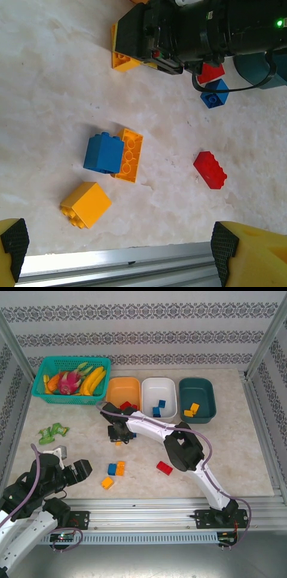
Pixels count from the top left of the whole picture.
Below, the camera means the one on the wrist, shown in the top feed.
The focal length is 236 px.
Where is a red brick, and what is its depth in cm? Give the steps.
Location: (210, 170)
Edges: (198, 153), (222, 186)
Size in the image = √((222 − 198)² + (186 − 153)²) = 41 px
Actual size ≈ 6.9 cm
Distance from the camera = focal length × actual size / size in the image = 236 × 6.9 / 41 = 39.7 cm
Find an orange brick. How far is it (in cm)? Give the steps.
Location: (129, 154)
Edges: (123, 180), (131, 131)
Size in the image = √((131 − 123)² + (180 − 131)²) = 50 px
Actual size ≈ 6.3 cm
Distance from the camera = focal length × actual size / size in the image = 236 × 6.3 / 50 = 29.7 cm
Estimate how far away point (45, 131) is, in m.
0.260
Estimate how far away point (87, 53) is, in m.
0.302
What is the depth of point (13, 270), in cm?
8.3
